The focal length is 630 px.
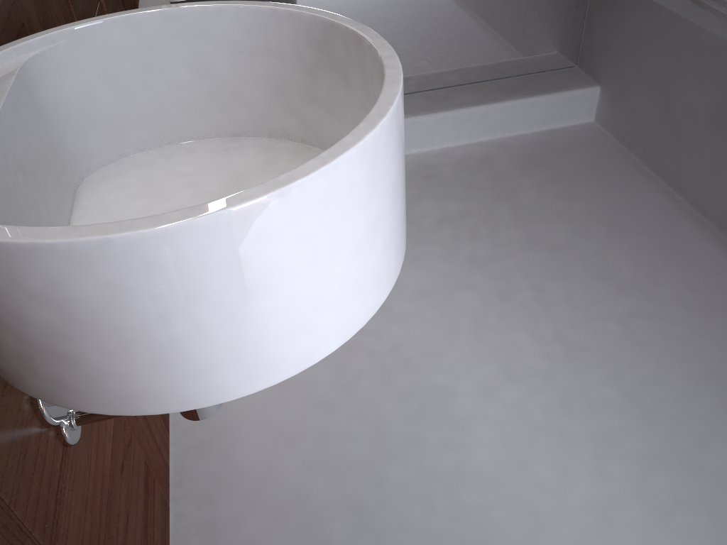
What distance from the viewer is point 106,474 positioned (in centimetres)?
85

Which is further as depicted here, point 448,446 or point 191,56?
point 448,446

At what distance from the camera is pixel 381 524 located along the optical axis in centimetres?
113

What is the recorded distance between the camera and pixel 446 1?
77.1 inches

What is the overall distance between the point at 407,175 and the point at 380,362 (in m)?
0.77

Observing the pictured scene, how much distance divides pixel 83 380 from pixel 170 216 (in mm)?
156

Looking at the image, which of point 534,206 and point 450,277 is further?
point 534,206

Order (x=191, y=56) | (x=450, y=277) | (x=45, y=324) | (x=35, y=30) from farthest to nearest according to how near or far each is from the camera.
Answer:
(x=450, y=277) → (x=35, y=30) → (x=191, y=56) → (x=45, y=324)

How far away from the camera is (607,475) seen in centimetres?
117

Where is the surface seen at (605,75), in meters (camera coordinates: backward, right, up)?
(-2.06, 0.79, 0.64)

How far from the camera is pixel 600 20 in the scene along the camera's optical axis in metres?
2.02

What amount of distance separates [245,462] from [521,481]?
0.53 metres

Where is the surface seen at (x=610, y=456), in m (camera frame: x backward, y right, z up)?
(-1.20, 0.47, -0.35)

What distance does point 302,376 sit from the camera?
140cm

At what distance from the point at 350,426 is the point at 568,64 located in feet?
5.16

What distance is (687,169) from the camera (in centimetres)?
176

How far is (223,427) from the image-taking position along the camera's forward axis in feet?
4.28

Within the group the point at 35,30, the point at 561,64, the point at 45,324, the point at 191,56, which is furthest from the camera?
the point at 561,64

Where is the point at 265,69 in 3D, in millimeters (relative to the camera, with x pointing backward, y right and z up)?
(-695, -109, 224)

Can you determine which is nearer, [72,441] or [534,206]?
[72,441]

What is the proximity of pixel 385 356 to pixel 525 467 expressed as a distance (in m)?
0.39

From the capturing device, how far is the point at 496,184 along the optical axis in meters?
1.92

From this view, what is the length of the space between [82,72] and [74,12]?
2.12 ft
